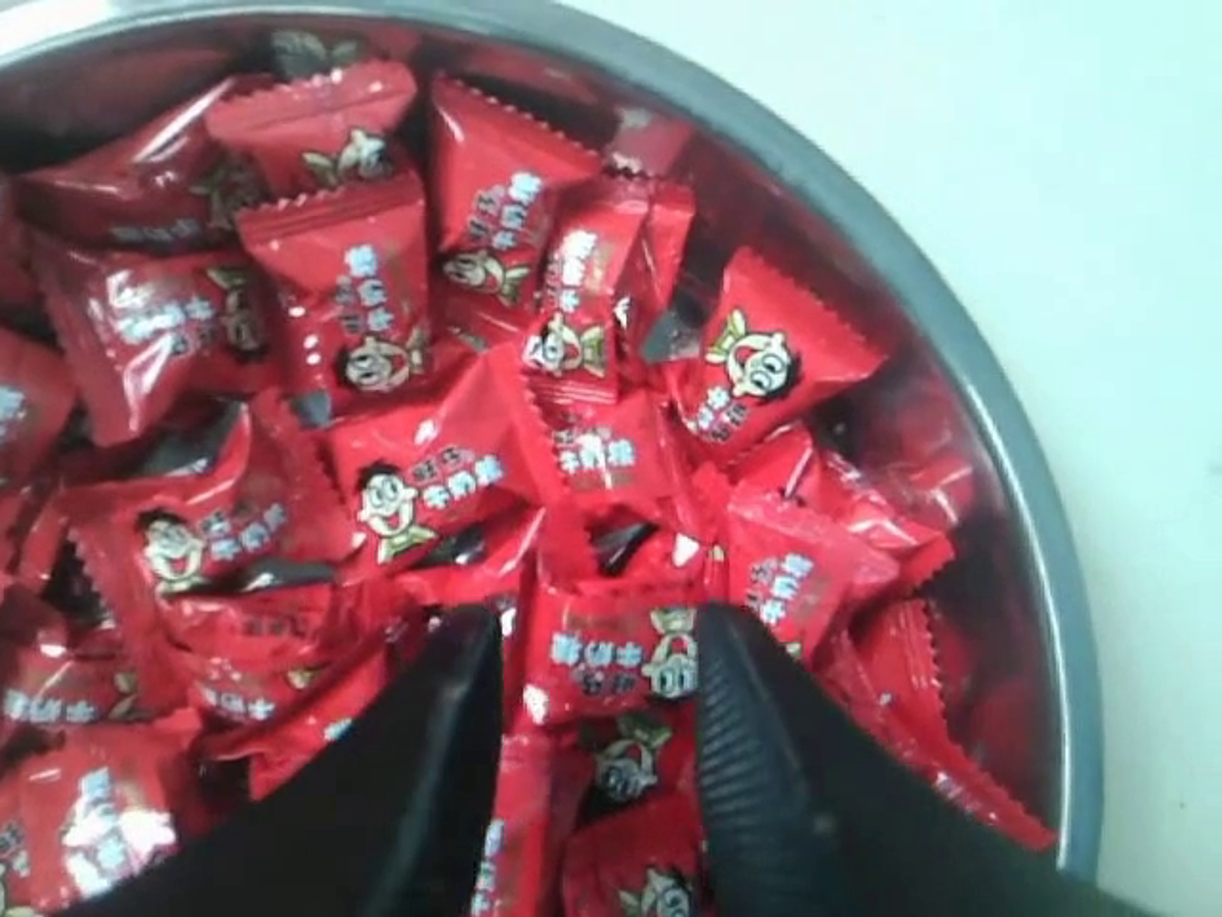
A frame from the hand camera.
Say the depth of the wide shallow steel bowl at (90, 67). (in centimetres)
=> 13.5 centimetres
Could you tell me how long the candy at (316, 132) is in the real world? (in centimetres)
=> 2.5 centimetres
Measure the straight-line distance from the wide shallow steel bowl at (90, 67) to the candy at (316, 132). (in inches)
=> 1.2 inches
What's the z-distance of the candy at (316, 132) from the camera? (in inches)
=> 5.5 inches
